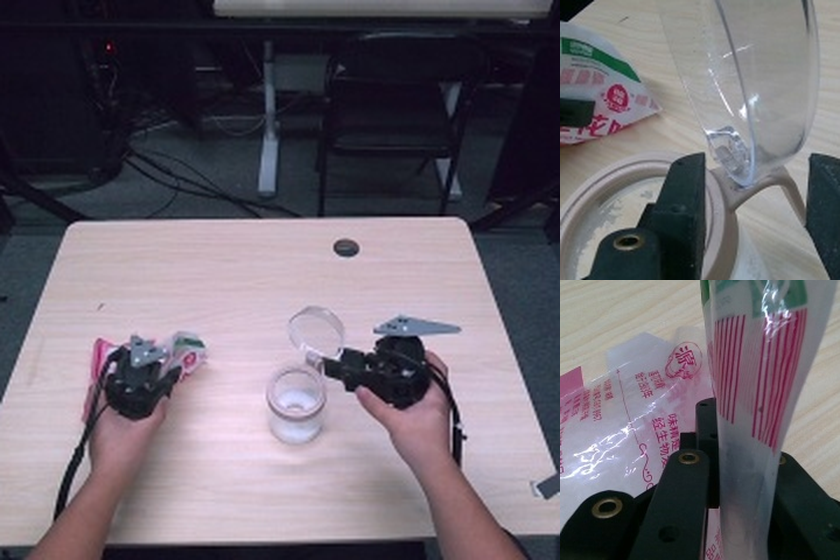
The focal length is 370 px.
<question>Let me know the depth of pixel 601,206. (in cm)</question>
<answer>Roughly 16.9 cm.</answer>
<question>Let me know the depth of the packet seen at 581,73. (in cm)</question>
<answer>Roughly 30.0 cm.</answer>
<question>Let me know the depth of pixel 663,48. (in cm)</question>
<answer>Roughly 40.7 cm.</answer>
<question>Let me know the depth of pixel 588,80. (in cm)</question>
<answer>Roughly 30.4 cm.</answer>
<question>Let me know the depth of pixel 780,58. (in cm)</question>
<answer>Roughly 7.7 cm.</answer>
